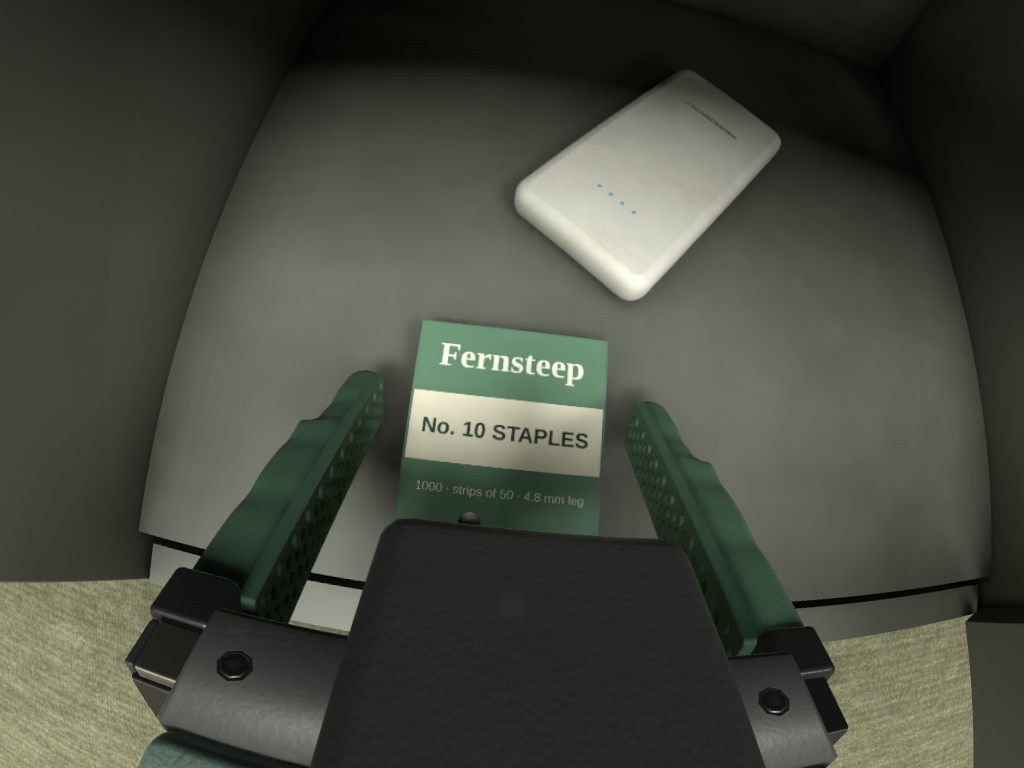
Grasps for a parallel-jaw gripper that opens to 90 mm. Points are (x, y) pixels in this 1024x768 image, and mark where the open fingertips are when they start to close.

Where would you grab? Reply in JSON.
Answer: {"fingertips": [[588, 118], [736, 233]]}

